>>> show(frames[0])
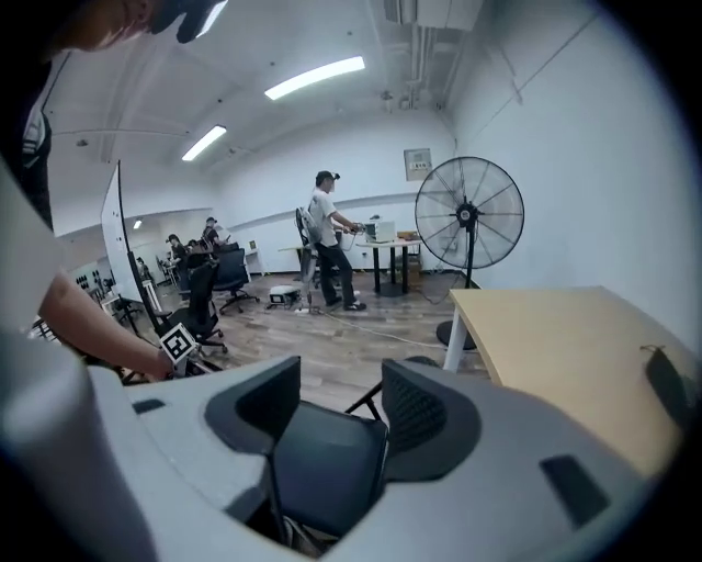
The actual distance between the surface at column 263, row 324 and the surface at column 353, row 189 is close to 2.75 metres.
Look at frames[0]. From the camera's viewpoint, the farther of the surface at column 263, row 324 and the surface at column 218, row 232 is the surface at column 218, row 232.
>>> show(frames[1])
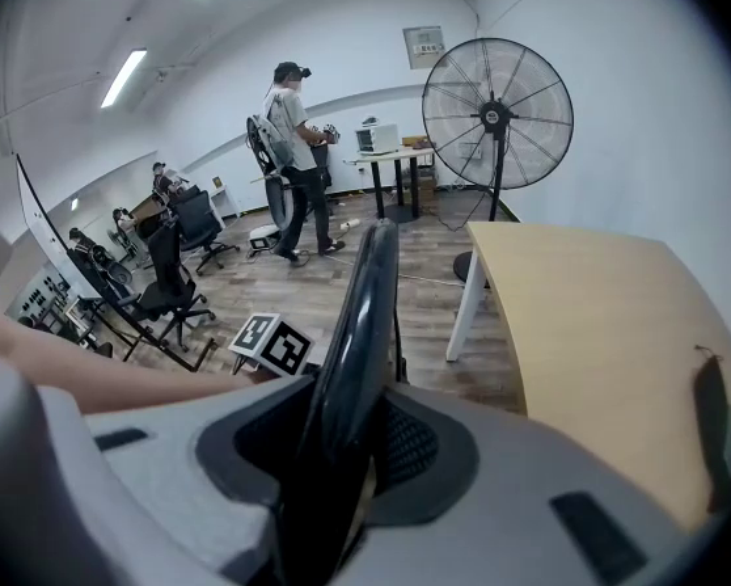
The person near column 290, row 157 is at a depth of 1.29 metres.
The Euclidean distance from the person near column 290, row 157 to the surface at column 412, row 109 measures 2.02 metres.
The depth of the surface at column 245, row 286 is 1.79 metres.
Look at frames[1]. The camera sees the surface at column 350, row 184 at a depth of 2.94 metres.
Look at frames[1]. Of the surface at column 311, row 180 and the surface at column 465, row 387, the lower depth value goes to the surface at column 465, row 387.
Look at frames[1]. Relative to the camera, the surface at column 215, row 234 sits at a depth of 2.11 metres.
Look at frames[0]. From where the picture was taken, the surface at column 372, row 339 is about 1.49 metres away.
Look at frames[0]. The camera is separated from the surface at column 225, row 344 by 1.61 metres.
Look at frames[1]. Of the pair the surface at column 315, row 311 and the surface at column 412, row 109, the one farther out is the surface at column 412, row 109.
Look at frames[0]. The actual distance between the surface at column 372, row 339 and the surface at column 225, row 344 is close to 1.63 metres.
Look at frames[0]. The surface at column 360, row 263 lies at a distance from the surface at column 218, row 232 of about 4.19 metres.
